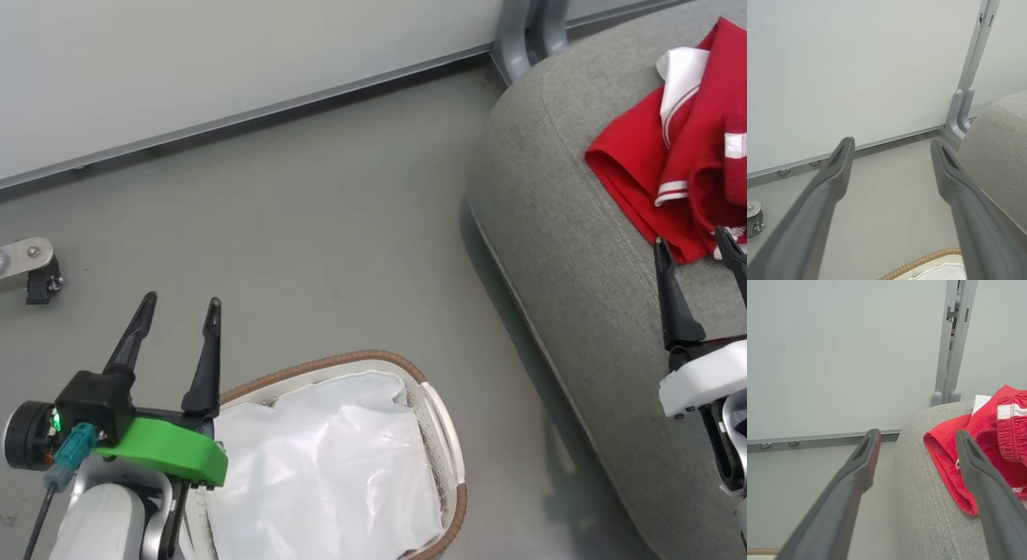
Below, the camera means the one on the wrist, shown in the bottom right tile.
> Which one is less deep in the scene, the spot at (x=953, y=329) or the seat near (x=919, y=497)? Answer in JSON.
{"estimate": "seat near (x=919, y=497)"}
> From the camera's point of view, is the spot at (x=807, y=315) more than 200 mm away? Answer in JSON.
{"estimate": true}
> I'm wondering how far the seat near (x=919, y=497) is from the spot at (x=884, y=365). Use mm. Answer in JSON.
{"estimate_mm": 431}
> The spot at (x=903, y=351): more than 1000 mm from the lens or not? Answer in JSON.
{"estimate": false}
